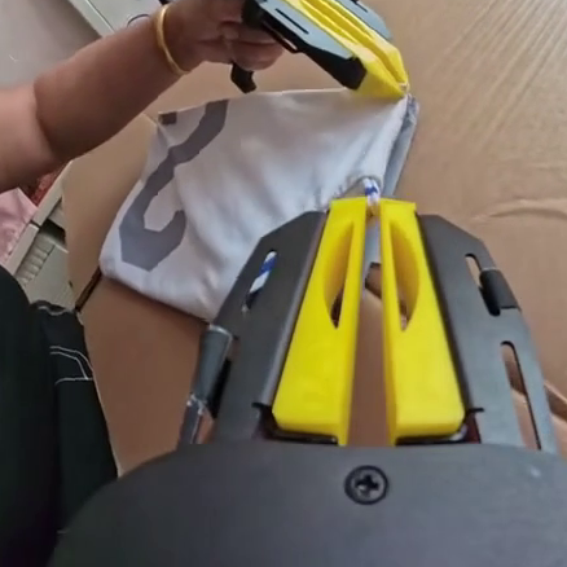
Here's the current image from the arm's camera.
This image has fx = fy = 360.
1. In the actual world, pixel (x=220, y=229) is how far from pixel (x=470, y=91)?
Just about 30.9 cm.
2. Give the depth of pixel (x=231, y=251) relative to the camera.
Depth: 37.2 cm.
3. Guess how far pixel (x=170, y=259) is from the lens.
44.8 cm from the camera.
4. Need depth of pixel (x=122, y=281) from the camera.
51.4 cm or so.
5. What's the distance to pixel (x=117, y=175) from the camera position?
74.1 cm or so.
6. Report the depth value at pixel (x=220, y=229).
Maybe 39.6 cm.
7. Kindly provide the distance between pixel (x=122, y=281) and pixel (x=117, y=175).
The distance is about 34.4 cm.
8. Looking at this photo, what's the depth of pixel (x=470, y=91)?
Pixel (x=470, y=91) sits about 30.4 cm away.
